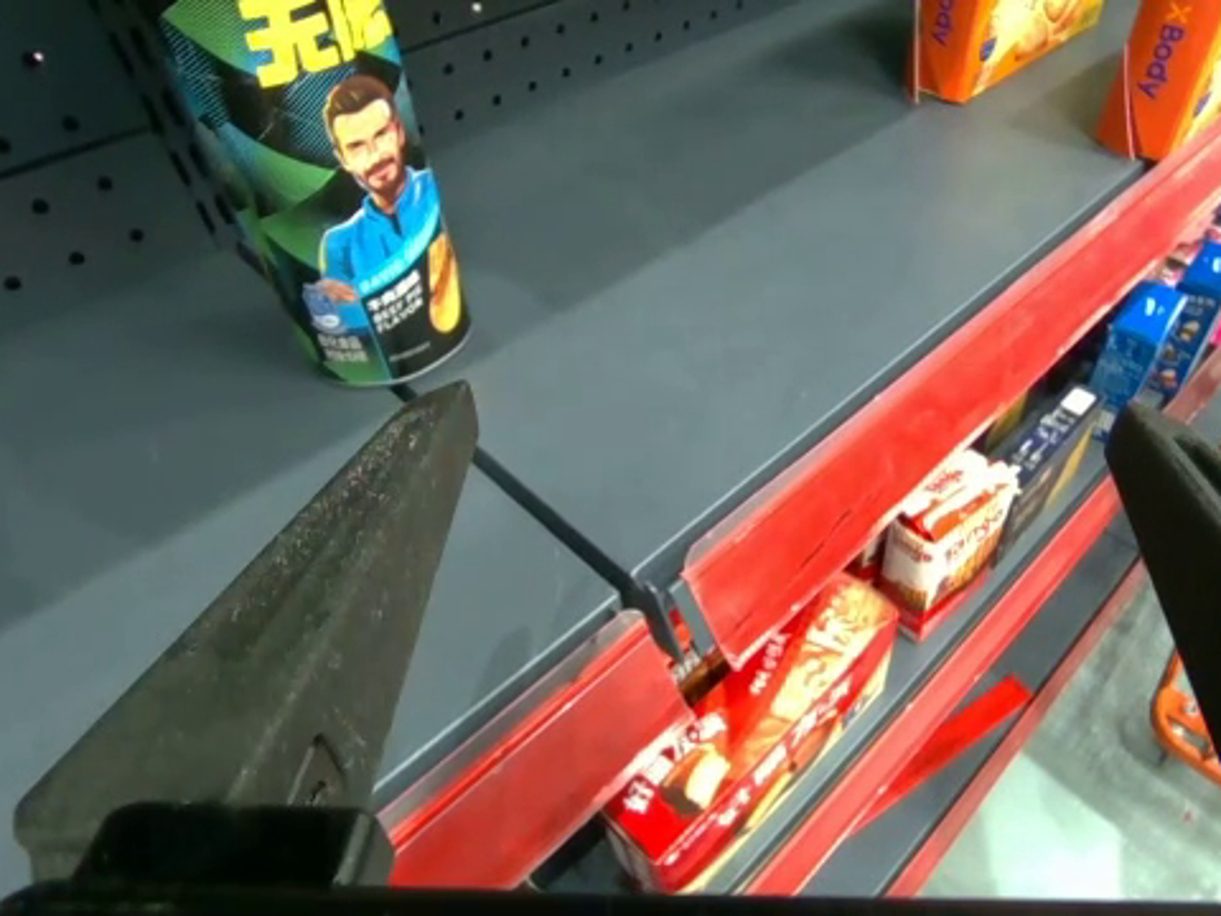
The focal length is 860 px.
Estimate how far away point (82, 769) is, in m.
0.068
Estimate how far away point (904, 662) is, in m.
0.713
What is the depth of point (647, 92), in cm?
48.7
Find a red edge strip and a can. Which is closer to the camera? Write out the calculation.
Red edge strip: at (766, 558), depth ≈ 28.5 cm
Can: at (286, 64), depth ≈ 24.2 cm
Depths: 24.2 < 28.5
Closer to the camera: can
